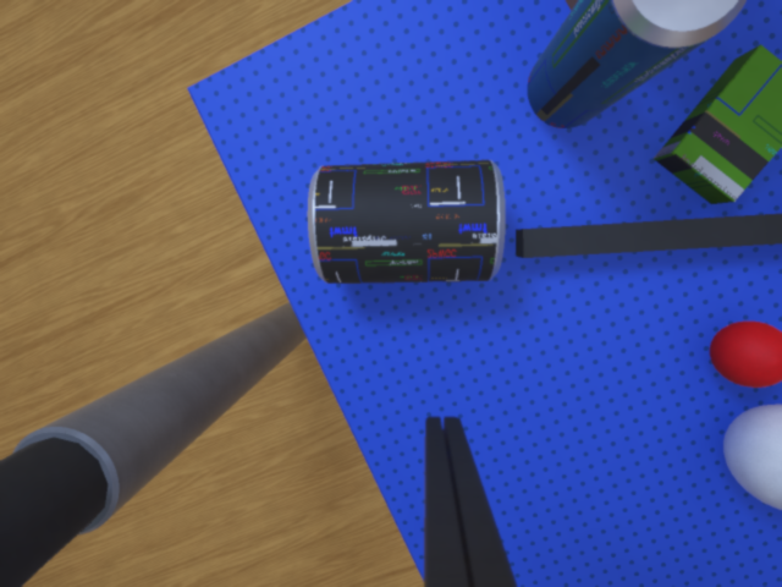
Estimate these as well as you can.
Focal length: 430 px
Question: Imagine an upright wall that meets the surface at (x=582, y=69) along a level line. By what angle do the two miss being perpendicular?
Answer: Roughly 90°.

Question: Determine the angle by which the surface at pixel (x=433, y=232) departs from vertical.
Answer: Roughly 80°.

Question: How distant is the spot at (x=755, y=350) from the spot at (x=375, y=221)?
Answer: Roughly 24.8 cm.

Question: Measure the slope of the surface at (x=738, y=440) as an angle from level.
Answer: Roughly 88°.

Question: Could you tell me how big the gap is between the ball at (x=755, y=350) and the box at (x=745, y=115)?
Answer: Roughly 7.9 cm.

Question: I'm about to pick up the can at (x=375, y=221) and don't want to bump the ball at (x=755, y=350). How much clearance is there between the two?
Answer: Roughly 15.8 cm.

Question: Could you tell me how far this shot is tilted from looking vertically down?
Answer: Roughly 8°.

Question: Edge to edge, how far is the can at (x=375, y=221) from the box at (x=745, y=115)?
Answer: Roughly 11.3 cm.

